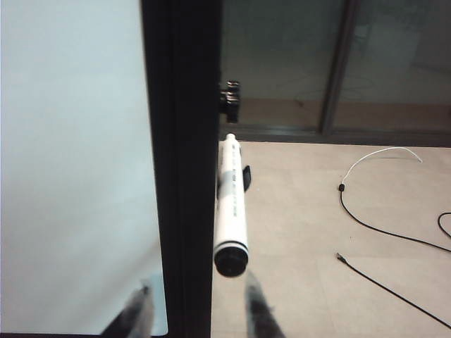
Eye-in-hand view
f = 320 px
Is the whiteboard at (70, 155) right of the gripper or left of it? Reply in plain English. With the gripper as reference, the whiteboard at (70, 155) sits to the left.
Quick check: fingertips to the whiteboard at (70, 155), along the approach axis, how far? Reply in plain English. Counting only the direction the gripper points, the whiteboard at (70, 155) is ahead of the jaw tips by 9.4 centimetres.
